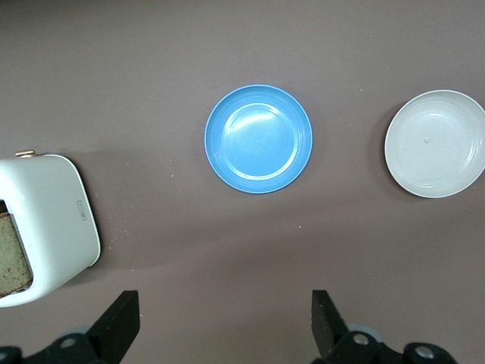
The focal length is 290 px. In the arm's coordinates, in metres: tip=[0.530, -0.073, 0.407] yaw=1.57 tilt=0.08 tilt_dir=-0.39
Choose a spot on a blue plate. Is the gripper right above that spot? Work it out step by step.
Blue plate: at (258, 129)
Where the gripper would land: (245, 184)
Gap right in the picture ≈ 0.027 m
Gap up in the picture ≈ 0.103 m
Picture right, in the arm's axes = (cos(yaw), sin(yaw)) = (cos(1.57), sin(1.57)) = (0.001, 1.000)
Picture up, in the arm's axes = (-sin(yaw), cos(yaw)) = (-1.000, 0.001)
Move = gap right × picture right + gap up × picture up = 0.027 × (0.001, 1.000) + 0.103 × (-1.000, 0.001) = (-0.103, 0.027) m
Goal = tip + move = (0.530, -0.073) + (-0.103, 0.027) = (0.427, -0.046) m
Distance to move = √((-0.103)² + 0.027²) = 0.106 m
Lined up (within 0.02 m)? 0.106 ≥ 0.02, so no
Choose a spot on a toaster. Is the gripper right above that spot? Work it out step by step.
Toaster: at (42, 193)
Where the gripper would land: (245, 184)
Gap right in the picture ≈ -0.315 m
Gap up in the picture ≈ 0.009 m (measured parallel to the ground, though from here the point appears below the landing spot)
Picture right, in the arm's axes = (cos(yaw), sin(yaw)) = (cos(1.57), sin(1.57)) = (0.001, 1.000)
Picture up, in the arm's axes = (-sin(yaw), cos(yaw)) = (-1.000, 0.001)
Move = gap right × picture right + gap up × picture up = -0.315 × (0.001, 1.000) + 0.009 × (-1.000, 0.001) = (-0.009, -0.315) m
Goal = tip + move = (0.530, -0.073) + (-0.009, -0.315) = (0.521, -0.388) m
Distance to move = √((-0.009)² + (-0.315)²) = 0.315 m
Lined up (within 0.02 m)? 0.315 ≥ 0.02, so no
